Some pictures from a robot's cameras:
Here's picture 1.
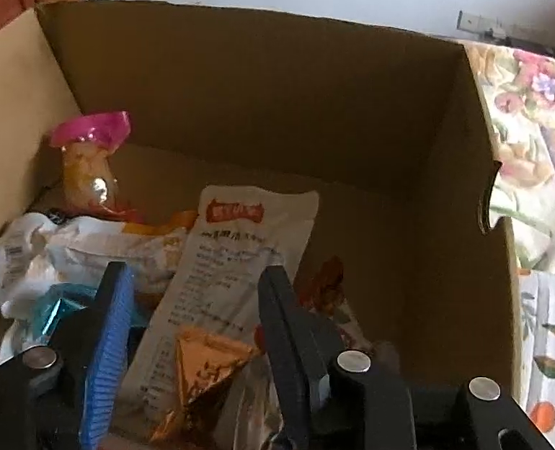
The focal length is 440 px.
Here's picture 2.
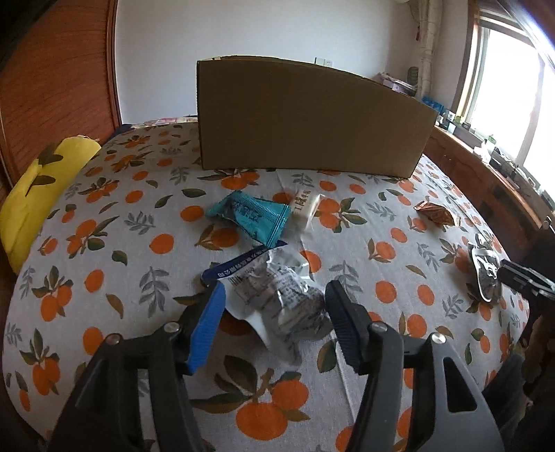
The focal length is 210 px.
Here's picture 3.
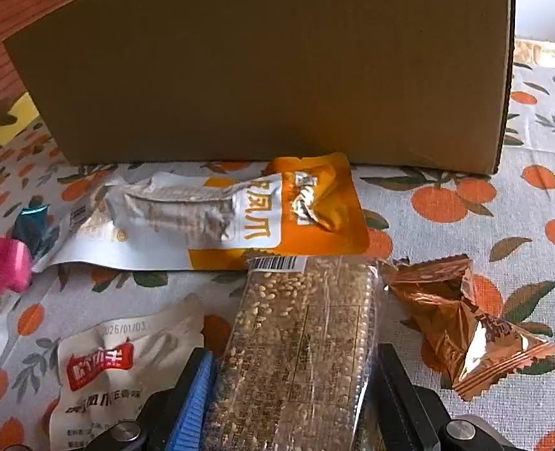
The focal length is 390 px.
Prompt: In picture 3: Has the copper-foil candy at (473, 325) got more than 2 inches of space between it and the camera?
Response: yes

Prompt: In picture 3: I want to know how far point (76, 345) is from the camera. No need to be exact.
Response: 6 inches or so.

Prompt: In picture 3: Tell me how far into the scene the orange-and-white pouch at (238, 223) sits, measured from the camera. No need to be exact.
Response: Maybe 6 inches.

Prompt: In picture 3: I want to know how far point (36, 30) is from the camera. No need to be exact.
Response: Looks like 7 inches.

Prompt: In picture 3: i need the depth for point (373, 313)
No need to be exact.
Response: 4 inches or so.

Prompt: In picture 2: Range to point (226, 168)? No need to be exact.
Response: The camera is 9 inches from point (226, 168).

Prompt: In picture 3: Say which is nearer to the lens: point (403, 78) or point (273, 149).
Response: Pretty sure it's point (403, 78).

